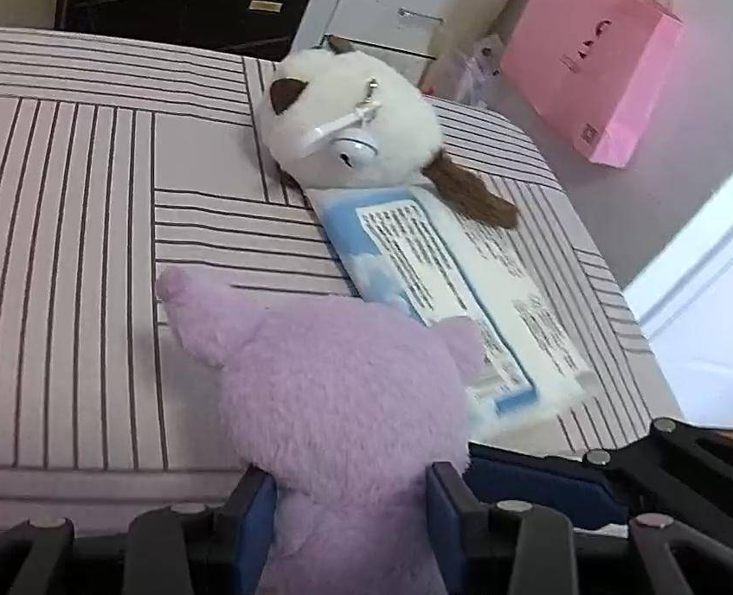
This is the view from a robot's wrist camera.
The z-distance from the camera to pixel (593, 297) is 37.4 cm.
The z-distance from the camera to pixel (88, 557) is 8.7 cm.
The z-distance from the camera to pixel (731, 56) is 76.3 cm.
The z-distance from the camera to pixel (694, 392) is 125.7 cm.
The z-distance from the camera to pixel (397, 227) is 30.3 cm.
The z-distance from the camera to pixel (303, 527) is 14.6 cm.
